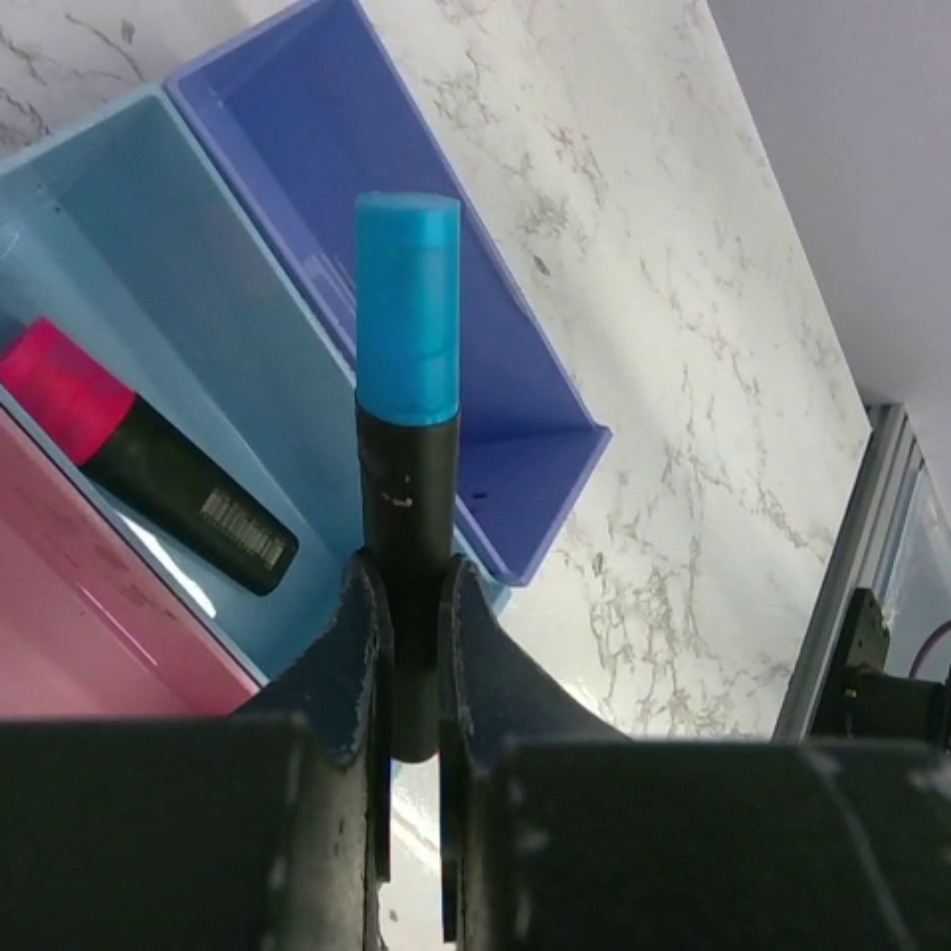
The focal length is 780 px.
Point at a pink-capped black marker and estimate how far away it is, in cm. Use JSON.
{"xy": [151, 466], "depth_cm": 22.1}
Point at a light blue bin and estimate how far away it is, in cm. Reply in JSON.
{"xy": [121, 240], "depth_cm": 21.9}
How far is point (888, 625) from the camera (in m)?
0.661
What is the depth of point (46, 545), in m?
0.213
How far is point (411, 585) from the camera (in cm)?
12.5
